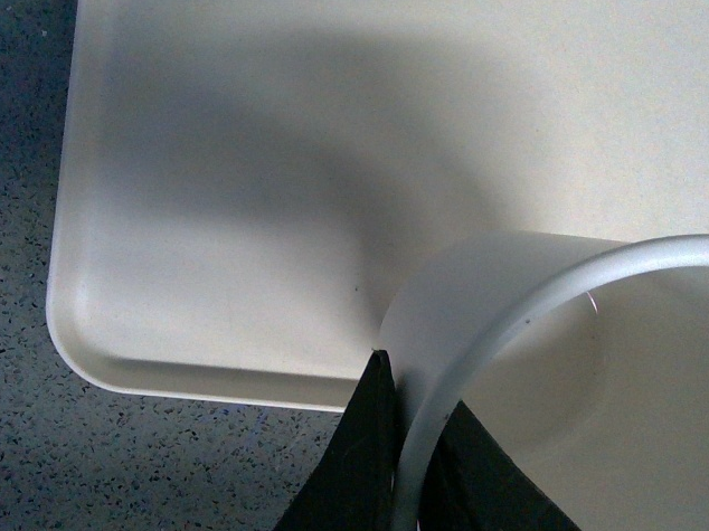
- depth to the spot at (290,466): 17.2 cm
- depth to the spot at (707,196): 18.9 cm
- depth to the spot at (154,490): 16.9 cm
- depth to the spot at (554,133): 18.6 cm
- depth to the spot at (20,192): 16.9 cm
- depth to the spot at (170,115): 17.3 cm
